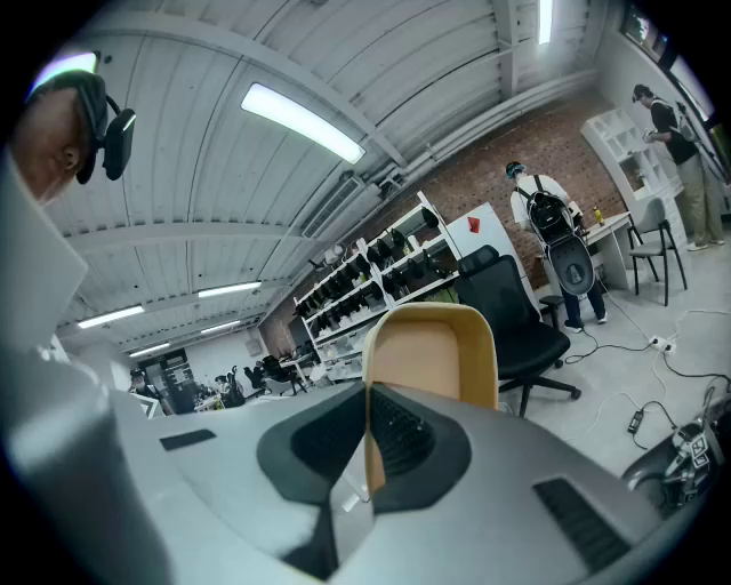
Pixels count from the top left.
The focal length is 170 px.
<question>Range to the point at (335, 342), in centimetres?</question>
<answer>289.3 centimetres</answer>
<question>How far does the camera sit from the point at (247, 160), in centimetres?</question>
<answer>128.5 centimetres</answer>
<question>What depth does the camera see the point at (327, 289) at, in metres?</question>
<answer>2.849 metres</answer>
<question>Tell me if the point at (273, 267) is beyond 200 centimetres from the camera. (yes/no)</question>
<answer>yes</answer>
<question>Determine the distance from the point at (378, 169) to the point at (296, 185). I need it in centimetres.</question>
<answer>124.3 centimetres</answer>
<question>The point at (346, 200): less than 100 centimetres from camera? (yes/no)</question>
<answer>no</answer>
